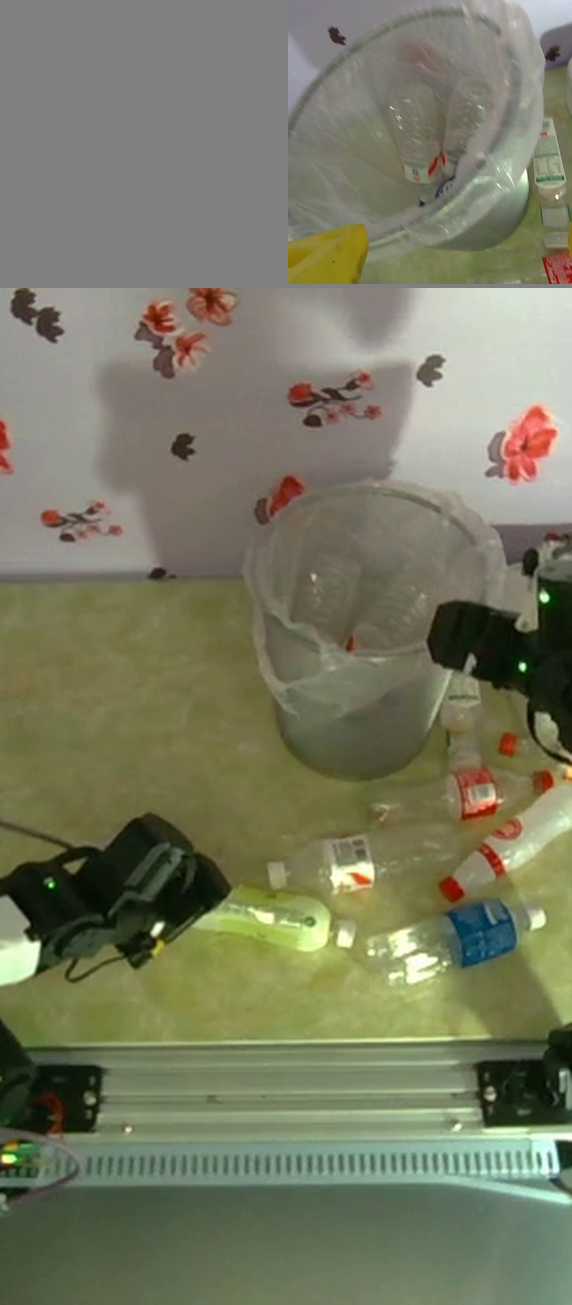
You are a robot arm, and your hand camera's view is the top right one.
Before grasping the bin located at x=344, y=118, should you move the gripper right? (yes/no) no
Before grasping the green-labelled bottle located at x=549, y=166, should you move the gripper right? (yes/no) yes
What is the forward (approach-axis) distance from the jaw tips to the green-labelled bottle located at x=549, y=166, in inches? approximately 9.1 inches
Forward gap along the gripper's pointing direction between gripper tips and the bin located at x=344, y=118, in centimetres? approximately 22.2 centimetres
